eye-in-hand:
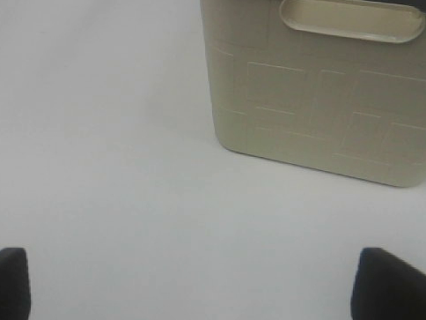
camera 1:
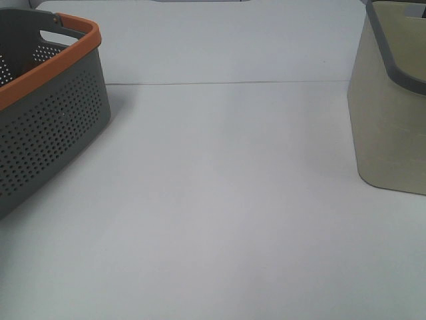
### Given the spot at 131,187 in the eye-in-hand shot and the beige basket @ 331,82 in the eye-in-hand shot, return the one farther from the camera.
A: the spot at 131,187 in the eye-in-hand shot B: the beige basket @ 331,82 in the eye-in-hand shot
A

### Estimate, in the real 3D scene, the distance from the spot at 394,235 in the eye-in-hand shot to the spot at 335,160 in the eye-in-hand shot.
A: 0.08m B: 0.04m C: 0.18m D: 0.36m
A

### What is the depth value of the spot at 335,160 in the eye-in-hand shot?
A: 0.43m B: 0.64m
A

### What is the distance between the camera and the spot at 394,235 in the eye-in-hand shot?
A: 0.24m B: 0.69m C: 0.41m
C

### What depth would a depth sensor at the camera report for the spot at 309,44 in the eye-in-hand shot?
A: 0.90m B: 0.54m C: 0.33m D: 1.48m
C

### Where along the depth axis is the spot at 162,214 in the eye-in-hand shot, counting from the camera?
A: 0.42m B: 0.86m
A

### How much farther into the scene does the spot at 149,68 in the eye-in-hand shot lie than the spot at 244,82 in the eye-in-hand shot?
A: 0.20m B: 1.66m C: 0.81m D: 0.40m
A

